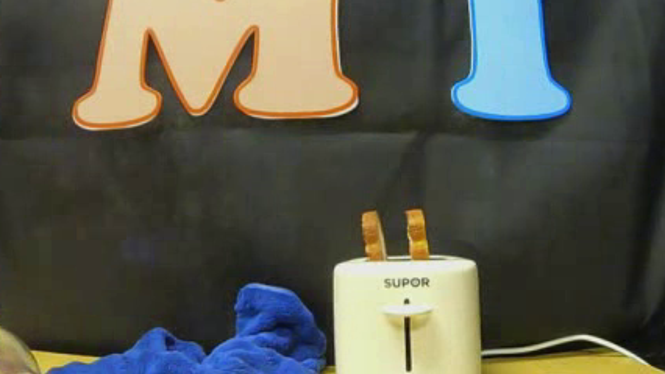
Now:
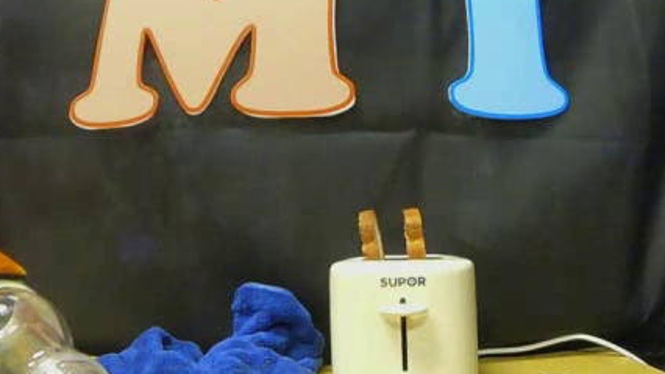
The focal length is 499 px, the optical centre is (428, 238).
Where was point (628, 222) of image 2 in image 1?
[630, 223]
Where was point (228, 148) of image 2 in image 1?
[231, 149]
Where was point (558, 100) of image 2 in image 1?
[560, 101]
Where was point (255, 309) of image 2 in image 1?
[257, 309]
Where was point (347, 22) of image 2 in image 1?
[349, 24]
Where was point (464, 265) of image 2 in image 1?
[467, 266]
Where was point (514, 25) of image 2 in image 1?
[516, 27]
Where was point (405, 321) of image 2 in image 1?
[408, 322]
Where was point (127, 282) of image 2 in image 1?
[129, 283]
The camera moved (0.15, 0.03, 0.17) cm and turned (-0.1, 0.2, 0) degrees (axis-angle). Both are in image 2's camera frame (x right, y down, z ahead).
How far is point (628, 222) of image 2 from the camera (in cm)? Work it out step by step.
In image 1: (630, 223)
Lens distortion: too large to triangulate
Depth by eye ≈ 67.6 cm
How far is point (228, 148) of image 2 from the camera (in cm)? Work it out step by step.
In image 1: (231, 149)
Lens distortion: too large to triangulate
Depth by eye ≈ 59.4 cm
